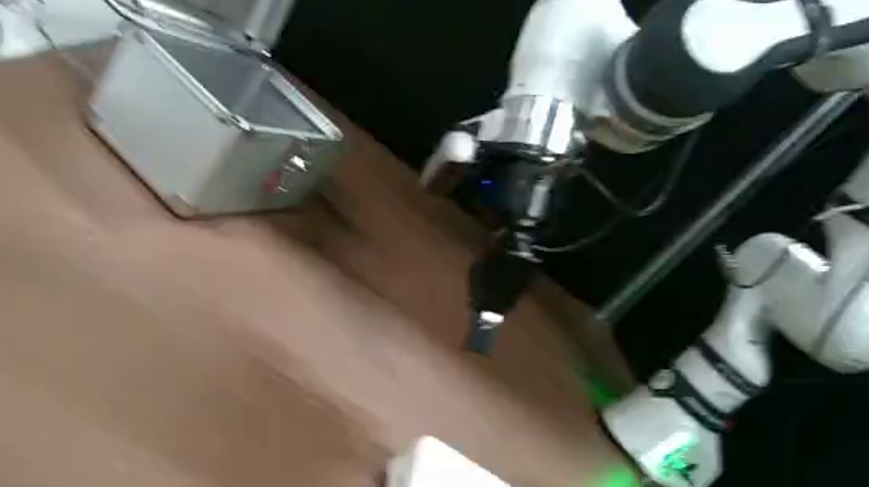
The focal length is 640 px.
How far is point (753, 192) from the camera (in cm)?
149.8
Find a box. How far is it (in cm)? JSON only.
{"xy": [210, 123], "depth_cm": 59.9}
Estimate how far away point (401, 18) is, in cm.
138.7
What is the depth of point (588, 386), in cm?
113.9
